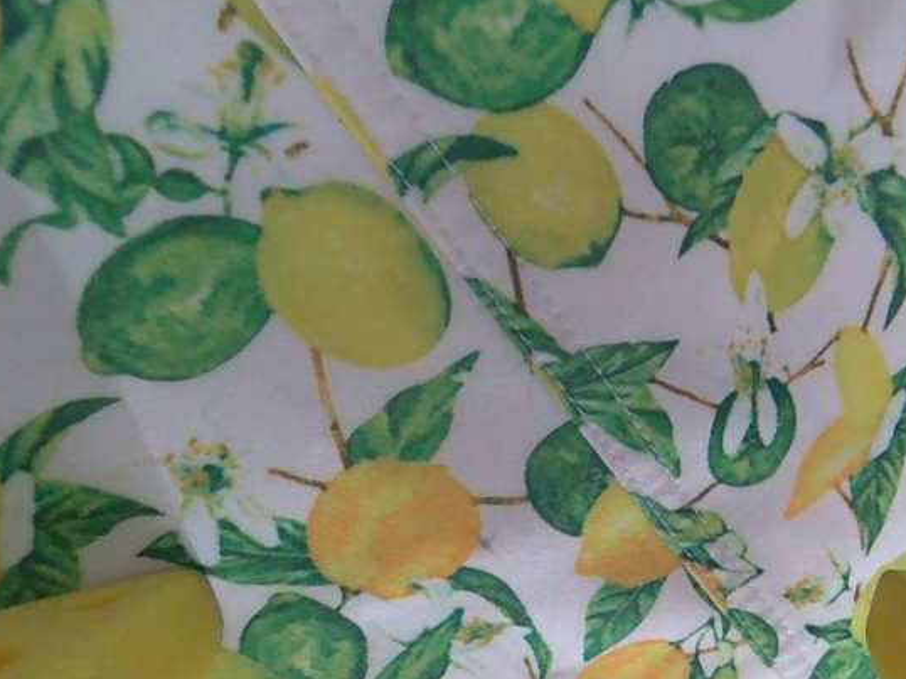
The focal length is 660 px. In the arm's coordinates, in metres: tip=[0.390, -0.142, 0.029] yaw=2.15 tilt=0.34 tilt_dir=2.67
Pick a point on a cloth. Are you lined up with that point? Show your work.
Cloth: at (541, 317)
Going straight down, the gripper lands at: (518, 569)
Offset right in the image ≈ 0.003 m
Offset up in the image ≈ 0.040 m
Image right, in the arm's axes = (cos(yaw), sin(yaw)) = (cos(2.15), sin(2.15)) = (-0.547, 0.837)
Image up, in the arm's axes = (-sin(yaw), cos(yaw)) = (-0.837, -0.547)
Move = offset right · image right + offset up · image up = 0.003 · (-0.547, 0.837) + 0.040 · (-0.837, -0.547) = (-0.035, -0.019) m
Target = tip + move = (0.390, -0.142) + (-0.035, -0.019) = (0.355, -0.161) m
Distance to move = √((-0.035)² + (-0.019)²) = 0.040 m
Lined up (within 0.02 m)? 0.040 ≥ 0.02, so no
